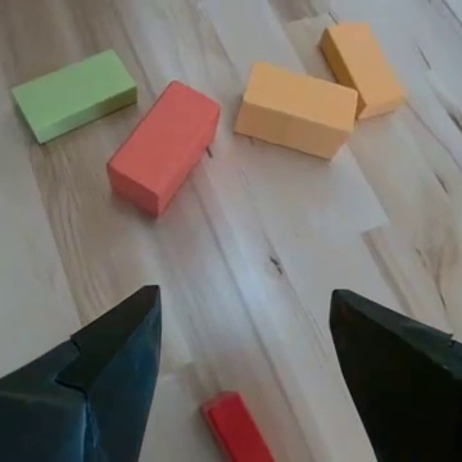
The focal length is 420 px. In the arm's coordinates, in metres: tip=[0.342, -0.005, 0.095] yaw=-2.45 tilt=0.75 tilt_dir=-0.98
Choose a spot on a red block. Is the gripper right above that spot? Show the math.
Red block: pixel (226, 412)
Going straight down, the gripper lands at: (215, 349)
Error right in the picture ≈ 0.002 m
Error up in the picture ≈ -0.028 m
Picture right, in the arm's axes = (cos(yaw), sin(yaw)) = (cos(-2.45), sin(-2.45)) = (-0.770, -0.638)
Picture up, in the arm's axes = (-sin(yaw), cos(yaw)) = (0.638, -0.770)
Move = error right · picture right + error up · picture up = 0.002 · (-0.770, -0.638) + (-0.028) · (0.638, -0.770) = (-0.019, 0.020) m
Target = tip + move = (0.342, -0.005) + (-0.019, 0.020) = (0.323, 0.015) m
Distance to move = √((-0.019)² + 0.020²) = 0.028 m
Lined up (within 0.02 m)? 0.028 ≥ 0.02, so no
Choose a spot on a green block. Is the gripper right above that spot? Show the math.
Green block: pixel (78, 94)
Going straight down, the gripper lands at: (215, 349)
Error right in the picture ≈ -0.075 m
Error up in the picture ≈ 0.129 m
Picture right, in the arm's axes = (cos(yaw), sin(yaw)) = (cos(-2.45), sin(-2.45)) = (-0.770, -0.638)
Picture up, in the arm's axes = (-sin(yaw), cos(yaw)) = (0.638, -0.770)
Move = error right · picture right + error up · picture up = -0.075 · (-0.770, -0.638) + 0.129 · (0.638, -0.770) = (0.140, -0.051) m
Target = tip + move = (0.342, -0.005) + (0.140, -0.051) = (0.482, -0.056) m
Distance to move = √(0.140² + (-0.051)²) = 0.149 m
Lined up (within 0.02 m)? 0.149 ≥ 0.02, so no
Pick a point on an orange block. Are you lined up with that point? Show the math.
Orange block: pixel (152, 162)
Going straight down, the gripper lands at: (215, 349)
Error right in the picture ≈ -0.033 m
Error up in the picture ≈ 0.082 m
Picture right, in the arm's axes = (cos(yaw), sin(yaw)) = (cos(-2.45), sin(-2.45)) = (-0.770, -0.638)
Picture up, in the arm's axes = (-sin(yaw), cos(yaw)) = (0.638, -0.770)
Move = error right · picture right + error up · picture up = -0.033 · (-0.770, -0.638) + 0.082 · (0.638, -0.770) = (0.078, -0.042) m
Target = tip + move = (0.342, -0.005) + (0.078, -0.042) = (0.420, -0.047) m
Distance to move = √(0.078² + (-0.042)²) = 0.089 m
Lined up (within 0.02 m)? 0.089 ≥ 0.02, so no
